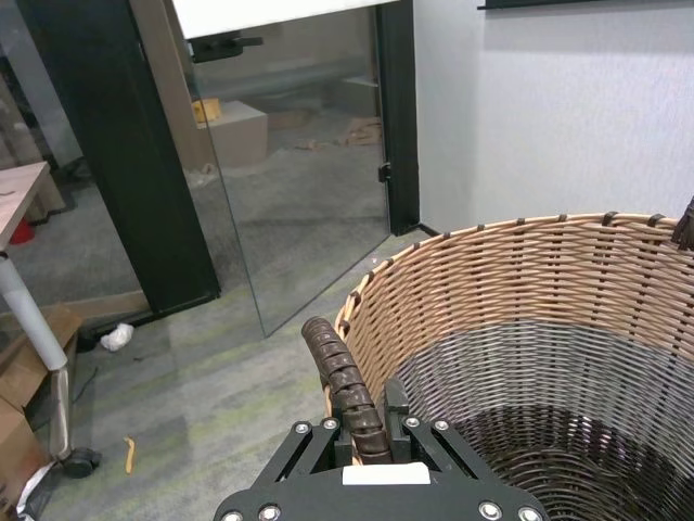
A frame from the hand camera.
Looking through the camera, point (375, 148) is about 191.2 centimetres away.
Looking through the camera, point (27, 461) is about 116.6 centimetres away.
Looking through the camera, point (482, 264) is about 40.3 centimetres away.
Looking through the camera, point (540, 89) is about 132.9 centimetres away.
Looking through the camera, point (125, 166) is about 150.3 centimetres away.
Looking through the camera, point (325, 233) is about 186.2 centimetres away.
